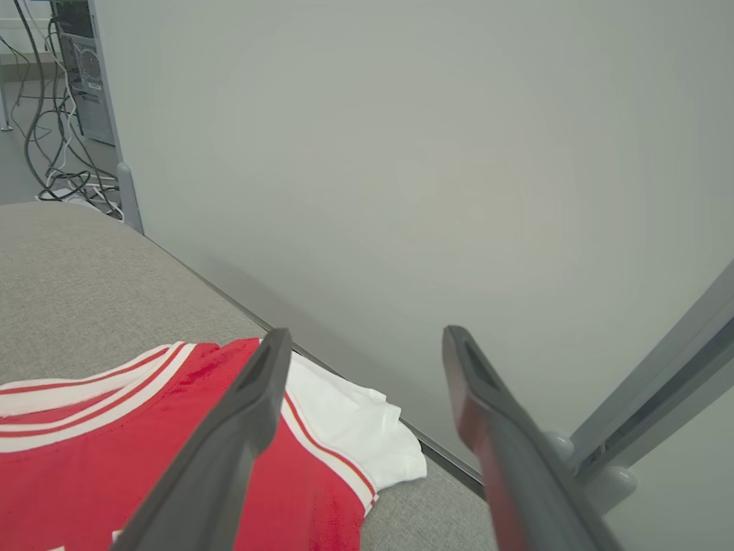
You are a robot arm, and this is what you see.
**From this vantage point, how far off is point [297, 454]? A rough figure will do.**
Close to 24 cm.

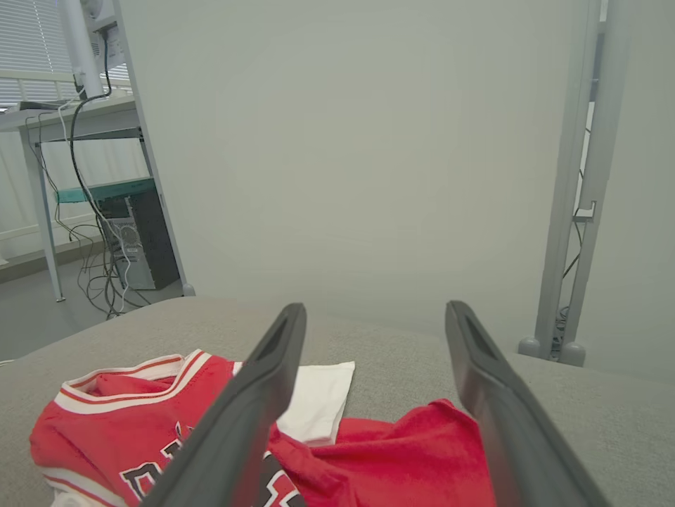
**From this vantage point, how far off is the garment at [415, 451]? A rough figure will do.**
Close to 23 cm.

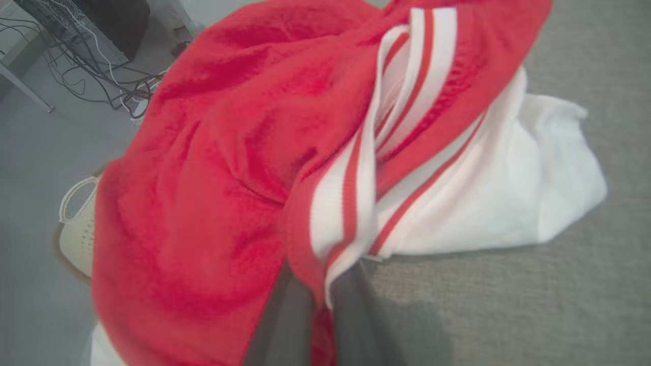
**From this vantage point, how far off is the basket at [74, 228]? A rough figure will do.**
Close to 54 cm.

